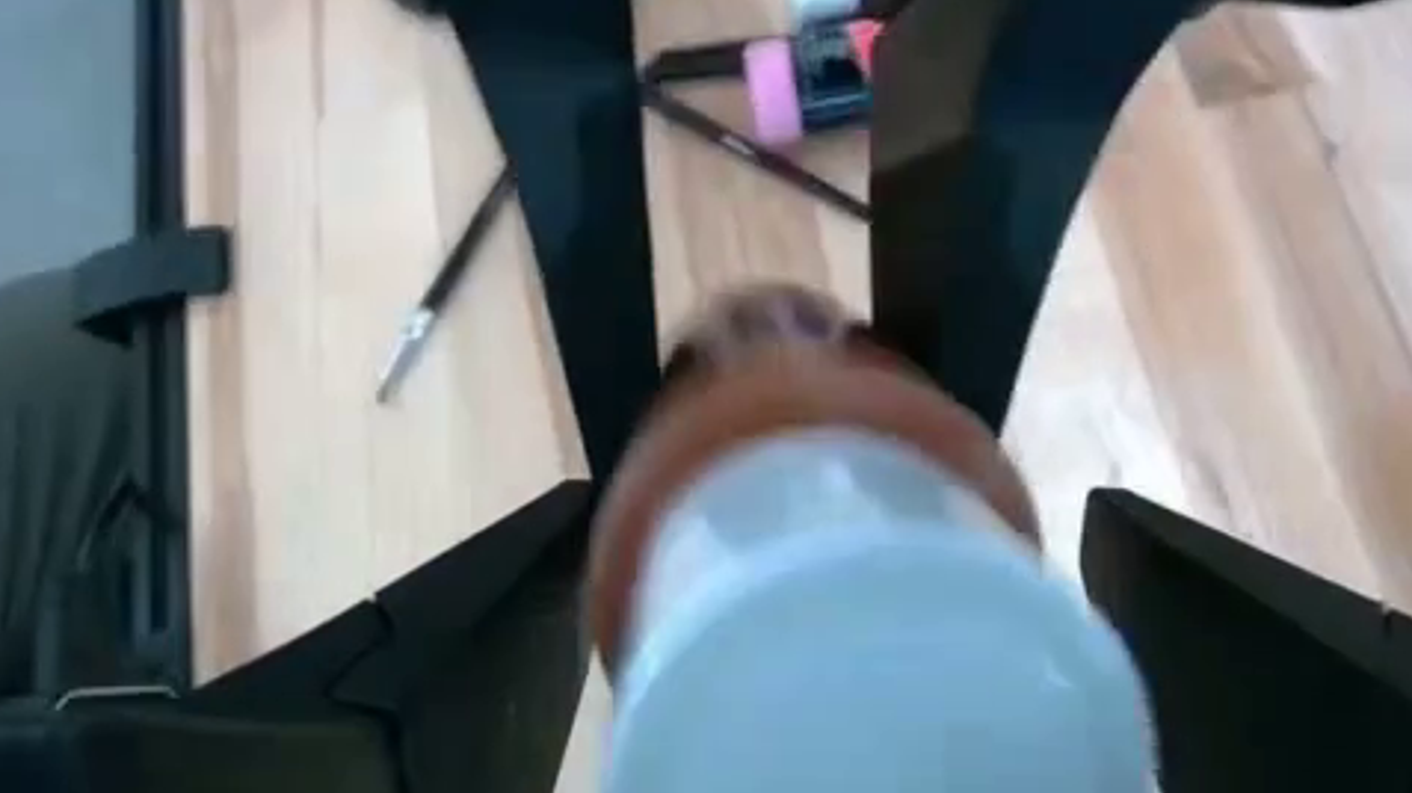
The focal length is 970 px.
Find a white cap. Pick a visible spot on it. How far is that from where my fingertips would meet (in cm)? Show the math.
Where the fingertips would meet: at (847, 521), depth ~ 10.9 cm
White cap: at (883, 735), depth ~ 4.6 cm
Ahead = object depth - fingertip depth = 4.6 - 10.9 = -6.3 cm
Right of the fingertips ~ -0.4 cm
Down from the fingertips ~ 0.0 cm
Straight-line distance = sqrt(ahead**2 + right**2 + down**2) = sqrt((-6.3)**2 + (-0.4)**2 + 0.0**2) = 6.3 cm
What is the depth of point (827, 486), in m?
0.056
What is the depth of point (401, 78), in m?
0.371
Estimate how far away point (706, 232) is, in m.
0.335
